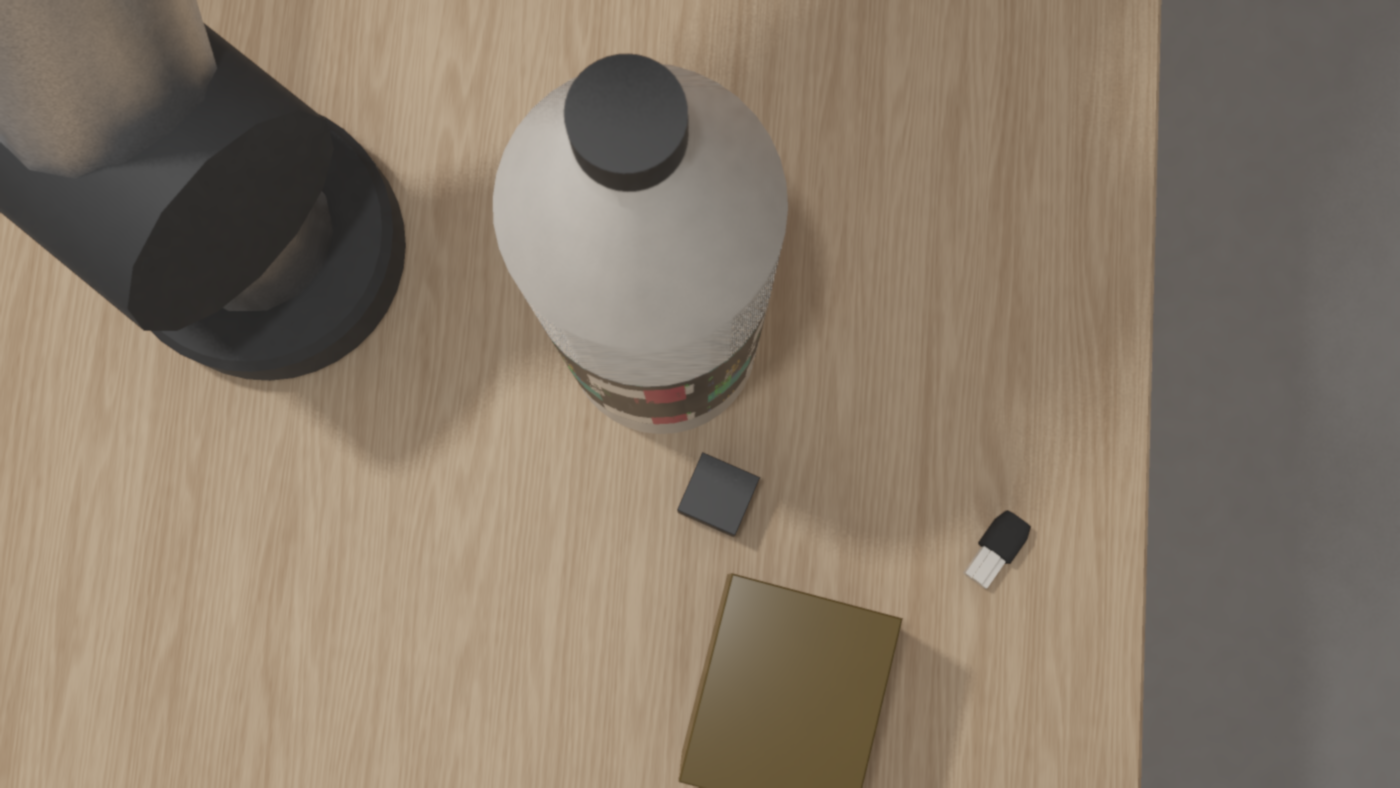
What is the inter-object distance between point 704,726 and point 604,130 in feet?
0.891

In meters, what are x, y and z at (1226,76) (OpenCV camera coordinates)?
(0.527, -0.318, 1.354)

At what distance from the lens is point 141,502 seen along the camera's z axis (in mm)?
623

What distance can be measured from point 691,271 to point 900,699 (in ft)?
1.005

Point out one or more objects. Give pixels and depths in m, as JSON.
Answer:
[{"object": "box", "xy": [788, 691], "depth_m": 0.518}, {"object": "block", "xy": [718, 494], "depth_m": 0.595}]

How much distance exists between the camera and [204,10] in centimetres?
65.5

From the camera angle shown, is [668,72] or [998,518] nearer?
[668,72]

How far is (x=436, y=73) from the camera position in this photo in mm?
651

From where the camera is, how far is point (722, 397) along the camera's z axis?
22.45 inches

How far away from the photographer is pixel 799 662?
1.705 feet

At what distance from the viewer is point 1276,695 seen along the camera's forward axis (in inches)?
50.03

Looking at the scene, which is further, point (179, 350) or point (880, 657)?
point (179, 350)

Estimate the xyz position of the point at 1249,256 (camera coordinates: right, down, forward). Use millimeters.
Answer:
(540, -135, 1328)

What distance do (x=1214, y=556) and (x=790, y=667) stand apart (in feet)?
2.937

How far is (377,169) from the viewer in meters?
0.612

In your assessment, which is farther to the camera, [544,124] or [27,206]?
[27,206]

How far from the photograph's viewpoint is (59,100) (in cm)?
38.6

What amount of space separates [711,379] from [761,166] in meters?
0.124
